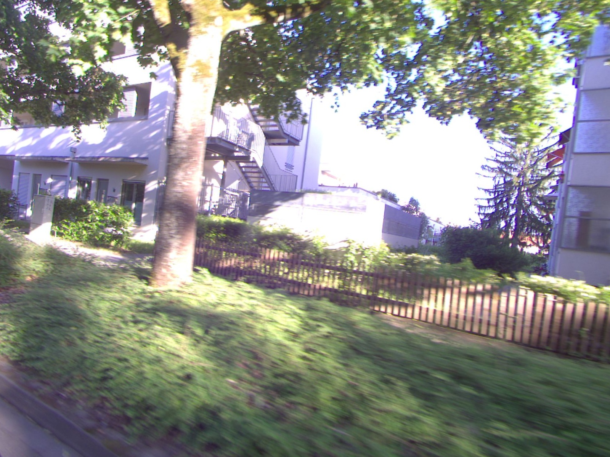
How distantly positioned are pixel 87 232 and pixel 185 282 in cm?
1007

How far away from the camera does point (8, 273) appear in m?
5.51

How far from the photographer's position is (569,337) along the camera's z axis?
5867 mm

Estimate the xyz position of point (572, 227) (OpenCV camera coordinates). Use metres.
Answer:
(8.83, -0.02, 12.66)

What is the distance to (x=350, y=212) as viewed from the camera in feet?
37.7

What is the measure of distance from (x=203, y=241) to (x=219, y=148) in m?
8.14

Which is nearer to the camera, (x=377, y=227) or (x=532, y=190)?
(x=377, y=227)

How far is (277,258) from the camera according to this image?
8.55 m

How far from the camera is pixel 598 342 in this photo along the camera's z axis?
5.53m

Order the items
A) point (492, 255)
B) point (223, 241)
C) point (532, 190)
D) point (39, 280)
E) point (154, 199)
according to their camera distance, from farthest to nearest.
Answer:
point (532, 190) → point (492, 255) → point (154, 199) → point (223, 241) → point (39, 280)

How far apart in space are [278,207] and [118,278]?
27.5 feet

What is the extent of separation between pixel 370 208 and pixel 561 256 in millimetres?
6986

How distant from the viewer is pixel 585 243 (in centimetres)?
1249

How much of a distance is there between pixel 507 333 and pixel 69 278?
6.47m

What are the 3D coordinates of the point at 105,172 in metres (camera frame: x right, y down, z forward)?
(-9.59, -2.57, 17.89)

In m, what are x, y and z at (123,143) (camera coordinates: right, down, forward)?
(-8.42, -3.80, 17.32)

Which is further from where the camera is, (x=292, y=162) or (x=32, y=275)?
(x=292, y=162)

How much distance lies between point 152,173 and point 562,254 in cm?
1585

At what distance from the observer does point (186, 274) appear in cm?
439

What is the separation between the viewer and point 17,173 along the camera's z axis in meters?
22.5

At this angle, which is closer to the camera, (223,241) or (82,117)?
(223,241)

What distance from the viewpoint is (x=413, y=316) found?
6.97 m

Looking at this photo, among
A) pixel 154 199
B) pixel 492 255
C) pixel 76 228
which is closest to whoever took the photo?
pixel 76 228
